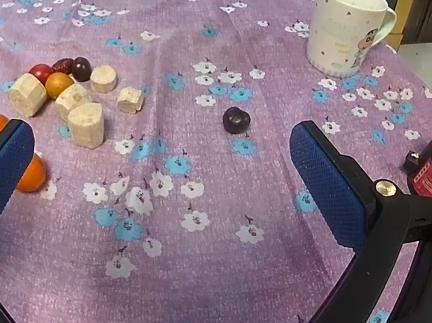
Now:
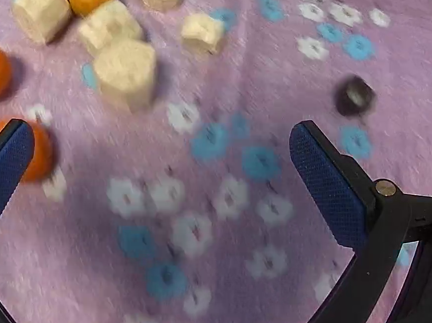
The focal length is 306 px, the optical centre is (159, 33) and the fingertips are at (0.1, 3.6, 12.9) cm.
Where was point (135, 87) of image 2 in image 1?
[93, 124]
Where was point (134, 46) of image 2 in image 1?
[90, 105]
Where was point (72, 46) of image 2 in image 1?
[50, 117]
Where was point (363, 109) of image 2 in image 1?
[245, 127]
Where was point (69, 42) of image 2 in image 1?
[47, 115]
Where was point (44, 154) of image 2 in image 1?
[42, 169]
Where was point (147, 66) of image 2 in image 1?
[98, 113]
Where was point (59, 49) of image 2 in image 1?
[41, 119]
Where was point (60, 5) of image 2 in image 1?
[41, 89]
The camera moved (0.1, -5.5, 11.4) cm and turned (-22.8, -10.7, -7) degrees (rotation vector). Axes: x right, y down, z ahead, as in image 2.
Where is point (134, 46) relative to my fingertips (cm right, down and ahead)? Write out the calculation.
Same point in image 1: (90, 105)
Lens distortion: small
With the camera's turn undone = (90, 105) rotated by (22.8, 10.7, 7) degrees = (149, -24)
Shift in y = -24 - 46 = -70 px
Pixels from centre = -24 - 33 = -57 px
Depth = (focal length * move down - pixels from centre * move ahead) / shift = (306 * (-5.5) - (-57) * 11.4) / (-70) = (-1683 - (-649.8)) / (-70) = -1033.2 / (-70) = 14.8 cm
Right of the camera = (x - centre x) * depth / focal length = (134 - 159) * 14.8 / 306 = -1.2 cm
Down from the camera = (y - centre y) * depth / focal length = (46 - 33) * 14.8 / 306 = 0.6 cm
Offset = (right, down, depth) - fingertips = (-1.2, 0.6, 14.8) - (0.1, 3.6, 12.9) = (-1.3, -3.0, 1.9) cm
Would closing now pinch that exact spot? no
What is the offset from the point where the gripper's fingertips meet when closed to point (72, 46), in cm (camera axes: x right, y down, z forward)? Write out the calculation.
Same point in image 1: (50, 117)
Lens distortion: too large to triangulate
Depth ~ 19.3 cm
Right of the camera ~ -5.7 cm
Down from the camera ~ 0.9 cm
Offset = (right, down, depth) - fingertips = (-5.7, 0.9, 19.3) - (0.1, 3.6, 12.9) = (-5.8, -2.7, 6.4) cm
Would closing now pinch that exact spot? no
